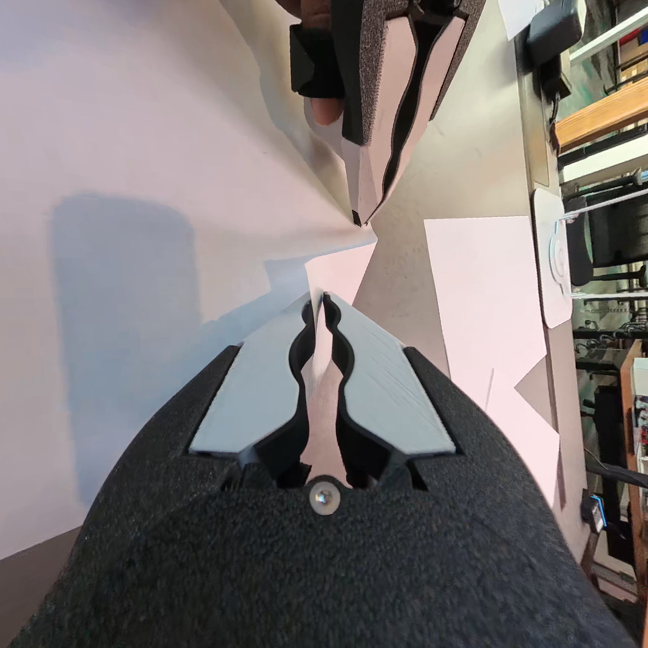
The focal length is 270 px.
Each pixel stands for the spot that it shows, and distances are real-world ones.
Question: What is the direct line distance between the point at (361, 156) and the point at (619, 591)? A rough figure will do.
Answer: ~370 centimeters

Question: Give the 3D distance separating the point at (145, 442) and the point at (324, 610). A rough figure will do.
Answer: ~5 centimeters

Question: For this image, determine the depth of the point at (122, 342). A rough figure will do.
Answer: ~11 centimeters

